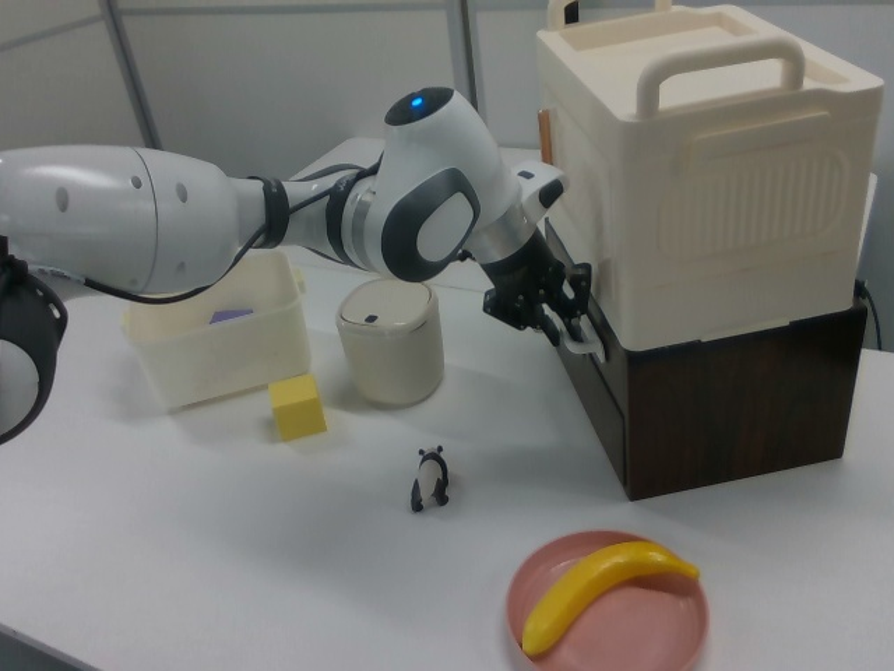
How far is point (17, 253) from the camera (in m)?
0.55
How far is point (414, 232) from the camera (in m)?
0.75
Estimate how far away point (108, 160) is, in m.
0.59
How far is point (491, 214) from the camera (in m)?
0.83
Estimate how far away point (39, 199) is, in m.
0.55
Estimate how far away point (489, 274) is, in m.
0.90
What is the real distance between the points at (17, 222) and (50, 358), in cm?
9.1
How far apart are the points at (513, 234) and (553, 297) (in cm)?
11.9
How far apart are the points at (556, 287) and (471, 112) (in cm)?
23.4
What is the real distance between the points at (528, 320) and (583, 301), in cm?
7.4
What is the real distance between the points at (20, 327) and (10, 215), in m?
0.08
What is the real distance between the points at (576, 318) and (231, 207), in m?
0.47
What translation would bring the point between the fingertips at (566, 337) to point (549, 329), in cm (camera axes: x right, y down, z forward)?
-2.2, -1.0, -1.4
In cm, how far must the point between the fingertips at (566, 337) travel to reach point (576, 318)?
3.5
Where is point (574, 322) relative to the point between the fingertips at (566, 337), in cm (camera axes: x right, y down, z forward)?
0.5, -1.8, -3.3
